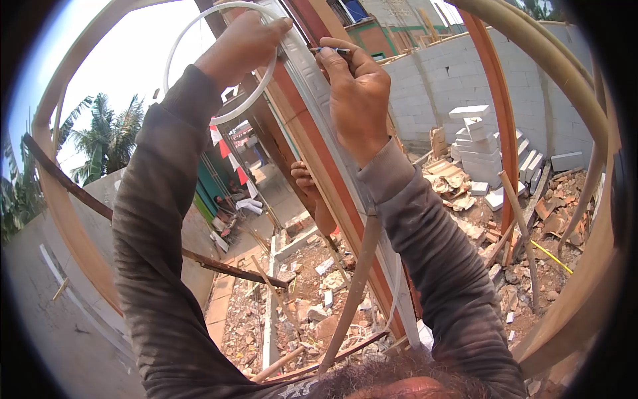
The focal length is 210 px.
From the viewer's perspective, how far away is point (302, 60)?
0.24m

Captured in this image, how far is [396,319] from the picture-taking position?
48.4 cm

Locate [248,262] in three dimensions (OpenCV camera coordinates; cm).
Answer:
(-140.3, 131.0, 404.7)

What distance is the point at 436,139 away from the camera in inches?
112.58

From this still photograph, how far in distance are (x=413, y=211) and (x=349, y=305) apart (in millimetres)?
270

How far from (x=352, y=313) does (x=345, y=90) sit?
42.6 cm

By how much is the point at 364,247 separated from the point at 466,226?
2246 mm

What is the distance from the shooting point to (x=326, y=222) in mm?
682

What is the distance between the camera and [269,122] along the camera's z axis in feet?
2.21

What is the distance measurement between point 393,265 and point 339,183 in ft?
0.67

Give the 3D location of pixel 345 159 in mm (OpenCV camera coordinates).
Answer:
(44, -60, 294)

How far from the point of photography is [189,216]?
413.2cm

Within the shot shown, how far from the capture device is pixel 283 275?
8.455ft

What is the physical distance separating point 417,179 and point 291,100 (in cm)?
26.0

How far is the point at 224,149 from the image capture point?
147.16 inches

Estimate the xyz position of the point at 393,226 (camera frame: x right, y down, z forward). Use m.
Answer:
(0.101, 0.034, 0.247)

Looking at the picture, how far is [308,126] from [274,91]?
0.10 metres

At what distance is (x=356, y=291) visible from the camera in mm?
376
